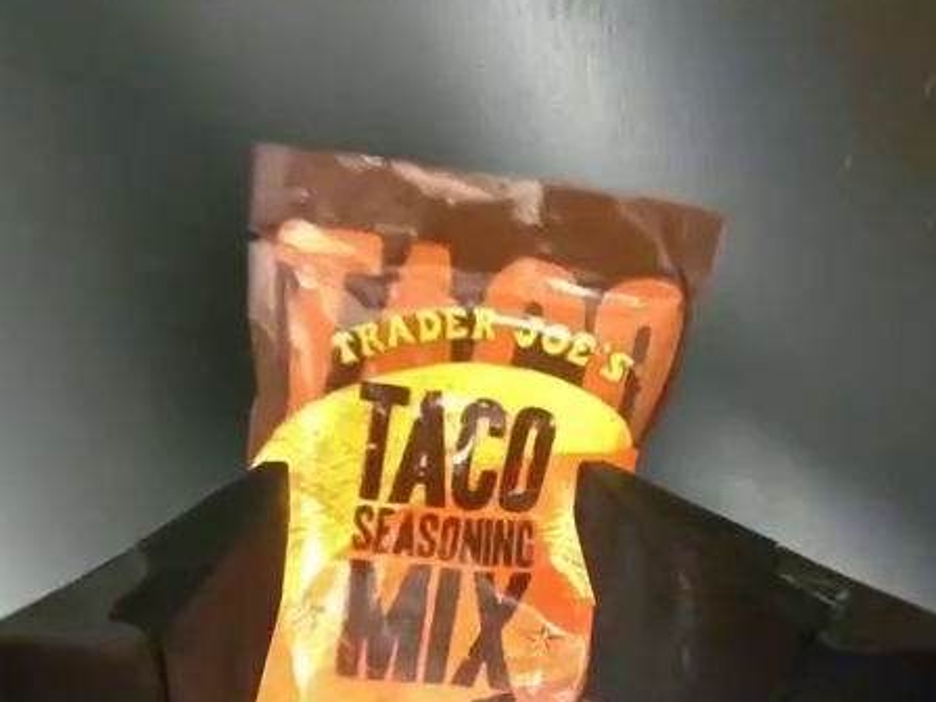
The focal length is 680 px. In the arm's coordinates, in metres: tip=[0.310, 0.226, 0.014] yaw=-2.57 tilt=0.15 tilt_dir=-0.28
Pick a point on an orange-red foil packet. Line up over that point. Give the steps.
Orange-red foil packet: pixel (473, 297)
Where the gripper would land: (436, 487)
Error right in the image: about 0.006 m
Error up in the image: about 0.031 m
Image right, in the arm's axes = (cos(yaw), sin(yaw)) = (cos(-2.57), sin(-2.57)) = (-0.841, -0.541)
Image up, in the arm's axes = (-sin(yaw), cos(yaw)) = (0.541, -0.841)
Move = error right * image right + error up * image up = 0.006 * (-0.841, -0.541) + 0.031 * (0.541, -0.841) = (0.012, -0.029) m
Target = tip + move = (0.310, 0.226) + (0.012, -0.029) = (0.322, 0.197) m
Length of the move = sqrt(0.012^2 + (-0.029)^2) = 0.031 m
Lined up before the move (within 0.02 m)? 0.031 >= 0.02, so no
